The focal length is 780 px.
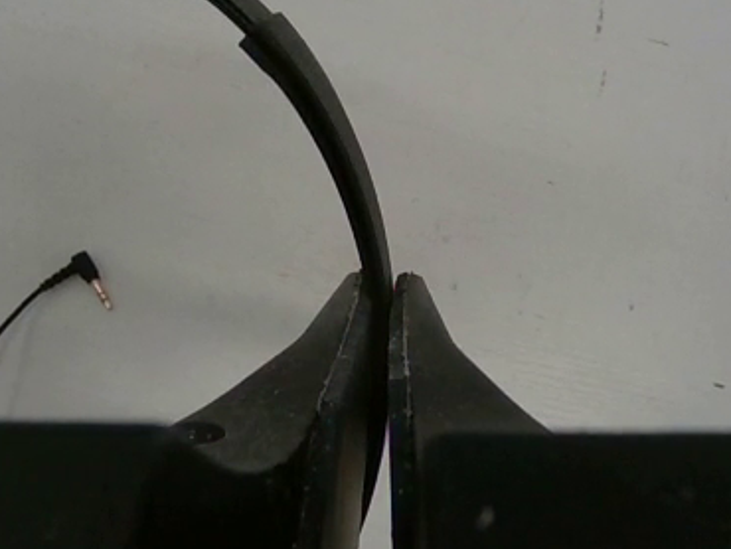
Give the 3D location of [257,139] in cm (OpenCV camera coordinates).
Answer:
(-5.1, -6.4, 36.7)

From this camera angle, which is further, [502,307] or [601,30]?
[601,30]

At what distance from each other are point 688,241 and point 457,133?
12.2cm

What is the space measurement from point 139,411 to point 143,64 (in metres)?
0.164

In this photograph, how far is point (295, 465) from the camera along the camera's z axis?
6.1cm

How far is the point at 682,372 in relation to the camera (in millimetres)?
345

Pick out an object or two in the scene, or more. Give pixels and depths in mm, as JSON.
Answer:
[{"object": "headband", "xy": [303, 89], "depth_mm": 120}]

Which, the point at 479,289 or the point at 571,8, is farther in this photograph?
the point at 571,8

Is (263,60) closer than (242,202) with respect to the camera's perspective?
Yes

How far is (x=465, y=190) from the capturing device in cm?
36.2

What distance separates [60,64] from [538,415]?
0.278 meters

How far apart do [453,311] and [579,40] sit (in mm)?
154

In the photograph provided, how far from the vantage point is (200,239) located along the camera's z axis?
0.357 m

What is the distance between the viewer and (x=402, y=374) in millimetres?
96

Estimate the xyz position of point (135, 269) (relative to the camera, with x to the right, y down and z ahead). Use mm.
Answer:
(-102, -3, 354)

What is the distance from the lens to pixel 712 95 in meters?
0.373

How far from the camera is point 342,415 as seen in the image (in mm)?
85

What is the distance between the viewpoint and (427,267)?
35.4cm
